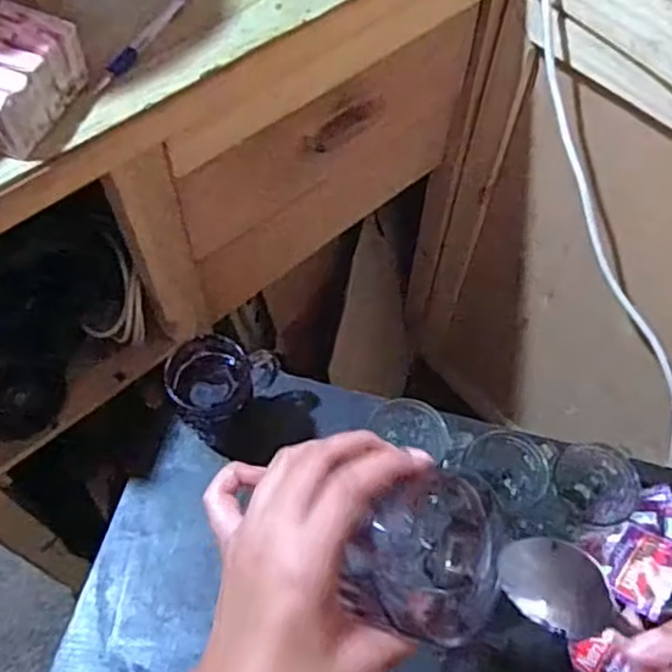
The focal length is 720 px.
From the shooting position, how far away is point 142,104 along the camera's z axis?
0.57m

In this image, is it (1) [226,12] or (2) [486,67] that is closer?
(1) [226,12]

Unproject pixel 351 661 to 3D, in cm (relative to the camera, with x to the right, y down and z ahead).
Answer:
(0.7, 14.4, 31.4)

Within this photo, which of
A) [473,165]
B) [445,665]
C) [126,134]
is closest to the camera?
[126,134]

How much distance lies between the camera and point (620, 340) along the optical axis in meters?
1.00

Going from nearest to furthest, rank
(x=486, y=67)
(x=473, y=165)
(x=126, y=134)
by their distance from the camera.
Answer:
(x=126, y=134), (x=486, y=67), (x=473, y=165)

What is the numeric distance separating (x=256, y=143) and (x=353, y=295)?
39.7 centimetres

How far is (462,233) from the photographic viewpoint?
1111mm

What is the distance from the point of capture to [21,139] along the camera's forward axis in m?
0.53

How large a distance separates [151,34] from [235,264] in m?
0.28

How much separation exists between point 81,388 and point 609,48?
68.0 centimetres

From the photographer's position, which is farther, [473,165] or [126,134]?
[473,165]

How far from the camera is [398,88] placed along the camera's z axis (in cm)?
79.9

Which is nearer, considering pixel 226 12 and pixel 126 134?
pixel 126 134

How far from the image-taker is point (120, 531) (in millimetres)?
710

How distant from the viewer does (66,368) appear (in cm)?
83.1

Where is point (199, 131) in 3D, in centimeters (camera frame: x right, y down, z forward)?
(-11.8, -17.9, 63.2)

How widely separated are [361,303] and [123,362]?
40.8 cm

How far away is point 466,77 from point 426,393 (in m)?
0.68

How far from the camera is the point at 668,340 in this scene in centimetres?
91.8

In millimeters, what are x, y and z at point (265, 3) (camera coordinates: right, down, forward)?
(-60, -288, 627)

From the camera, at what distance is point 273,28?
2.016 feet

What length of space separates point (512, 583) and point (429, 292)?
0.99 m
